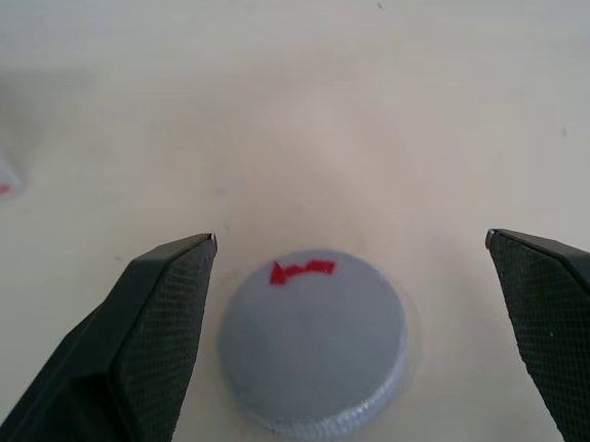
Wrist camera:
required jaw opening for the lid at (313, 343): 4.7cm
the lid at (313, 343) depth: 10.0cm
